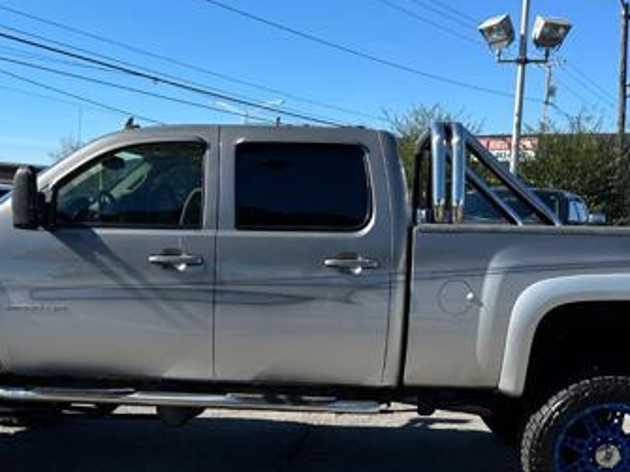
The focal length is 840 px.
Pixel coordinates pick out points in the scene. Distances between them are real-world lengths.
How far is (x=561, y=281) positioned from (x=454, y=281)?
1.78 feet

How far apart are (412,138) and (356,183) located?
85.6 feet

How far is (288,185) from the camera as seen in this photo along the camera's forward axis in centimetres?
464

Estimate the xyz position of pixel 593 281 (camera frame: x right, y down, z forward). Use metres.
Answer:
(1.42, 0.23, 4.31)

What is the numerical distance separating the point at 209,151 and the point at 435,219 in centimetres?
128

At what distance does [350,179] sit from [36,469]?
8.94 feet

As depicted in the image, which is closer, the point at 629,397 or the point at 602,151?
the point at 629,397

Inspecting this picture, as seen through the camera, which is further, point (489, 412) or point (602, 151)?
point (602, 151)

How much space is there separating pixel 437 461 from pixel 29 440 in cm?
290

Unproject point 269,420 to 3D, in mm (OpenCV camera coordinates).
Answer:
(-364, 1486, 6696)

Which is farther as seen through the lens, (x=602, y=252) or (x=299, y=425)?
(x=299, y=425)

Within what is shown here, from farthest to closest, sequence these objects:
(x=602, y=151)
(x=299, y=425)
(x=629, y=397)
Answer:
1. (x=602, y=151)
2. (x=299, y=425)
3. (x=629, y=397)

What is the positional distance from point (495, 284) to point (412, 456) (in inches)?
77.7

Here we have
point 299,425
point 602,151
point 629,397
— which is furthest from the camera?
point 602,151

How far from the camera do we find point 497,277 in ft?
14.3

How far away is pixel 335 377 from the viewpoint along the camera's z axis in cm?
451

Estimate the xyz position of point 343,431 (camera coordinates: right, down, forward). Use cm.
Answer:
(22, 152, 644)

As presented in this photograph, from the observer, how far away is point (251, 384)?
4.56m

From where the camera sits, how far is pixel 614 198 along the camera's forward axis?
27.5 m

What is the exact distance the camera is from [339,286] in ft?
14.5

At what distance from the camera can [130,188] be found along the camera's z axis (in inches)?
184

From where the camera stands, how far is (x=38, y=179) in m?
4.61

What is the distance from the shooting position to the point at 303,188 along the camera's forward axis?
15.2ft
